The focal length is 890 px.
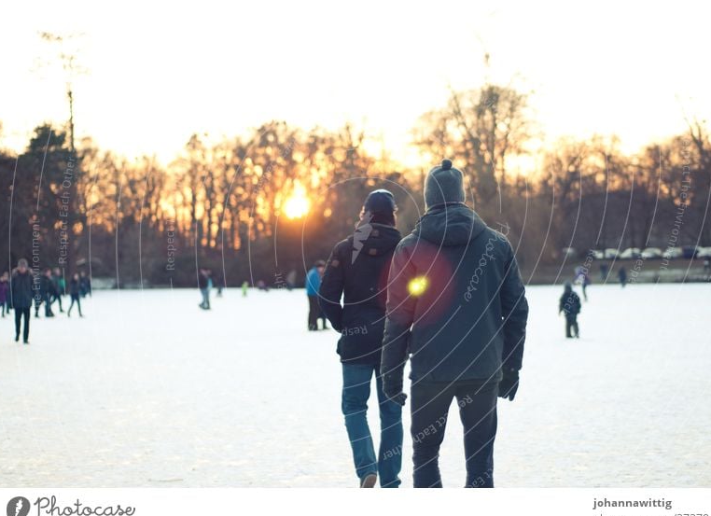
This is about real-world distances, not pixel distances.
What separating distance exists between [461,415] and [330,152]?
6.11 meters

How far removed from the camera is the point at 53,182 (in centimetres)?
1278

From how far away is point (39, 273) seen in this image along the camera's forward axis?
2015cm

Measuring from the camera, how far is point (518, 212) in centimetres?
2678

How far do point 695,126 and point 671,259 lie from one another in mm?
48096

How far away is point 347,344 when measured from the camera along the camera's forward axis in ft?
17.9

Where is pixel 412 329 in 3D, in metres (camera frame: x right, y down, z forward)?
(0.30, 0.38, 4.73)

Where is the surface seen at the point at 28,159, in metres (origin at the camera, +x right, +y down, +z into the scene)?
(-3.71, -1.12, 10.15)

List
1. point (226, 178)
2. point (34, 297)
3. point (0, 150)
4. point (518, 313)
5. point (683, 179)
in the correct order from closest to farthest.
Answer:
point (518, 313) → point (0, 150) → point (683, 179) → point (226, 178) → point (34, 297)

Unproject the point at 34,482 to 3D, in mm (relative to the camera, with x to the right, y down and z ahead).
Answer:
(-2158, 1515, 6017)

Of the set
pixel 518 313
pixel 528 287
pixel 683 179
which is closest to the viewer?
pixel 518 313

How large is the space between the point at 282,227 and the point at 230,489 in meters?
19.7

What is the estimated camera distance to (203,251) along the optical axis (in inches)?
1469

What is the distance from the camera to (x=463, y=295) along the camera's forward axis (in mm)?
4601

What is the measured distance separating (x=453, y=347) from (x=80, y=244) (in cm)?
3626

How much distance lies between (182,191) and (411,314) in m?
11.9

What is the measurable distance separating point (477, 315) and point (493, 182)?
1530 centimetres

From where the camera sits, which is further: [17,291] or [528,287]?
[528,287]

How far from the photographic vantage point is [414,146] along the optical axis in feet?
38.9

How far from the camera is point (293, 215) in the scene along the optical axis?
19.8m

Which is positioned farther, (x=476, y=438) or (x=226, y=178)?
(x=226, y=178)

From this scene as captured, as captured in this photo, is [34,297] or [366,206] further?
[34,297]

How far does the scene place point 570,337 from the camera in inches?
699
